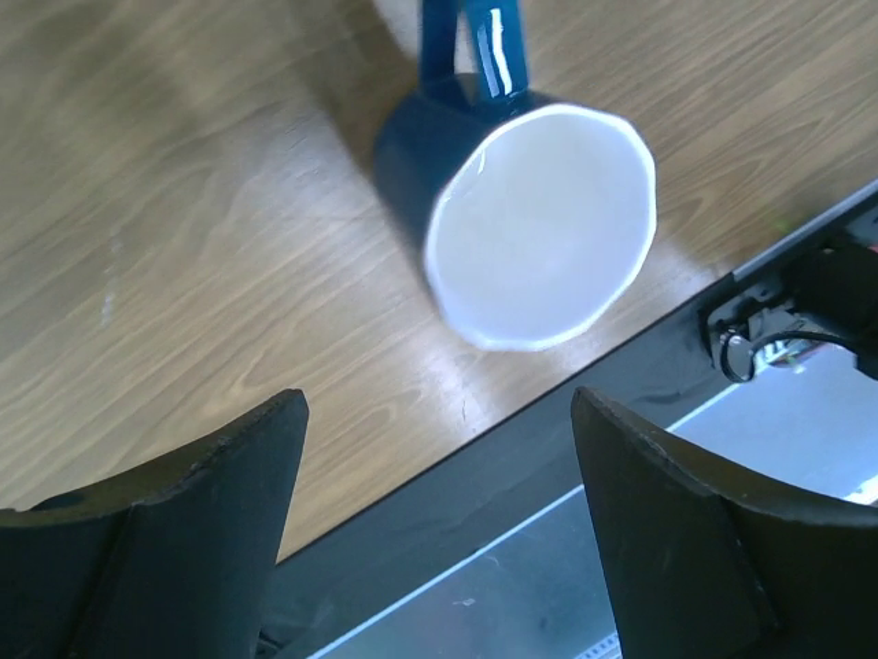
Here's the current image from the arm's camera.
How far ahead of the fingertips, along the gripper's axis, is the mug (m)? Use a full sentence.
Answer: The gripper's remaining advance to be level with the mug is 0.057 meters.
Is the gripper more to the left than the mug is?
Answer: yes
